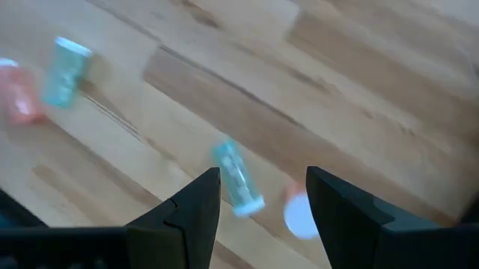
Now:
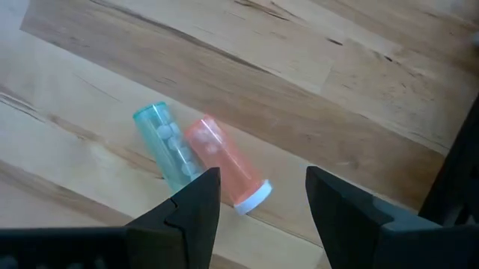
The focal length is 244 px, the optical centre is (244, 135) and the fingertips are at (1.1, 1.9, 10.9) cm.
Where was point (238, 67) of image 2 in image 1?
[286, 123]
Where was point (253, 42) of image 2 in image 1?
[301, 106]
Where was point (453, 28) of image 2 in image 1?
[474, 113]
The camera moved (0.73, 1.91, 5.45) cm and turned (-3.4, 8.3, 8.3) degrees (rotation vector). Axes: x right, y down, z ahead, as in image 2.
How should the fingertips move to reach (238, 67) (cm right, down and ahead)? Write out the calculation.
In image 1: (286, 123)
Lens distortion: small
With the camera's turn undone = (286, 123) rotated by (3.4, -8.3, -8.3) degrees = (247, 105)
Disparity in y = 105 − 67 = 38 px
Pixels from centre = 105 − 135 = -30 px
Depth = (focal length × move down − pixels from centre × move ahead) / disparity = (244 × 1.91 − (-30) × 5.45) / 38 = (466.04 − (-163.5)) / 38 = 629.54 / 38 = 16.6 cm
Right of the camera = (x − centre x) × depth / focal length = (238 − 244) × 16.6 / 244 = -0.4 cm
Down from the camera = (y − centre y) × depth / focal length = (67 − 135) × 16.6 / 244 = -4.6 cm
Offset = (right, down, depth) − fingertips = (-0.4, -4.6, 16.6) − (1.1, 1.9, 10.9) = (-1.5, -6.5, 5.7) cm
Between the fingers? no
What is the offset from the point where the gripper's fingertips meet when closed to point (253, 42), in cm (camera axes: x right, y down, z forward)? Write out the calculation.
In image 1: (301, 106)
Lens distortion: small
With the camera's turn undone = (301, 106) rotated by (3.4, -8.3, -8.3) degrees = (259, 87)
Disparity in y = 87 − 42 = 45 px
Pixels from centre = 87 − 135 = -48 px
Depth = (focal length × move down − pixels from centre × move ahead) / disparity = (244 × 1.91 − (-48) × 5.45) / 45 = (466.04 − (-261.6)) / 45 = 727.64 / 45 = 16.2 cm
Right of the camera = (x − centre x) × depth / focal length = (253 − 244) × 16.2 / 244 = 0.6 cm
Down from the camera = (y − centre y) × depth / focal length = (42 − 135) × 16.2 / 244 = -6.2 cm
Offset = (right, down, depth) − fingertips = (0.6, -6.2, 16.2) − (1.1, 1.9, 10.9) = (-0.5, -8.1, 5.3) cm
Between the fingers? no
